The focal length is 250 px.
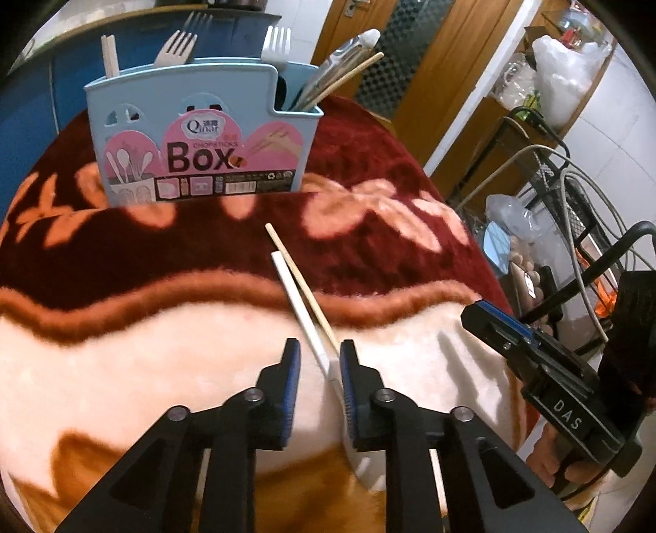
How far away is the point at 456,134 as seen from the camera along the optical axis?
1.13m

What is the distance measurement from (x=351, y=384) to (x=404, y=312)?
0.10 metres

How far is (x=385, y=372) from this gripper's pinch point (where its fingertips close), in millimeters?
50

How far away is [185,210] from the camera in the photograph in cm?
16.9

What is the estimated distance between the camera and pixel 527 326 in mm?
136

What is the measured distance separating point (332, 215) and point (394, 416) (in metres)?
0.17

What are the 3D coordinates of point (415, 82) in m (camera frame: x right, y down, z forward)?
(0.500, -1.070, 0.988)

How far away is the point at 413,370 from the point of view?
0.16m

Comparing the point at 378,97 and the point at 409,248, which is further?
the point at 378,97

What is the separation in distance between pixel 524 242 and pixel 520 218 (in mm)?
54

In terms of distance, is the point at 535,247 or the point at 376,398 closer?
the point at 376,398

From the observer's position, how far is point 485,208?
519 millimetres

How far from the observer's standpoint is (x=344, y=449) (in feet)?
0.39

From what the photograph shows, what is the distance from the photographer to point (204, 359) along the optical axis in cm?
12.2

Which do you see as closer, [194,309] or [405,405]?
[405,405]

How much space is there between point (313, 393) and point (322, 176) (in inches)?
8.84

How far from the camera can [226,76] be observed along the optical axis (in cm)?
11.3

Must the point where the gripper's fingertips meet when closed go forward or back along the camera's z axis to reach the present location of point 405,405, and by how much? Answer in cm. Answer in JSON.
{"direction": "back", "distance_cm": 5.9}

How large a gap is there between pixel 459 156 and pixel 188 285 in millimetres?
1321

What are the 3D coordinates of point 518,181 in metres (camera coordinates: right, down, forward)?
(0.574, -0.293, 0.535)

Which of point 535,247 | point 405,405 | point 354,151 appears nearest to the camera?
point 405,405

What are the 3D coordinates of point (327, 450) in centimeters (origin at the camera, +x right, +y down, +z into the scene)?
(0.3, 9.3, 11.6)

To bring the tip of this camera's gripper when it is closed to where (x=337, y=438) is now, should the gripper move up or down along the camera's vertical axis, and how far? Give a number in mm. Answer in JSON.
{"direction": "down", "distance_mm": 53}

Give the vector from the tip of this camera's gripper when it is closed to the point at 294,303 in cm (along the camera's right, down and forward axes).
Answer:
(-1.6, -2.1, 2.0)

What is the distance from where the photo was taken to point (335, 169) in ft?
0.89

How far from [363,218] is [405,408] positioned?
0.18 m

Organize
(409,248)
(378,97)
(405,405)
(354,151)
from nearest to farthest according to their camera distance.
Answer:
(405,405) → (409,248) → (354,151) → (378,97)
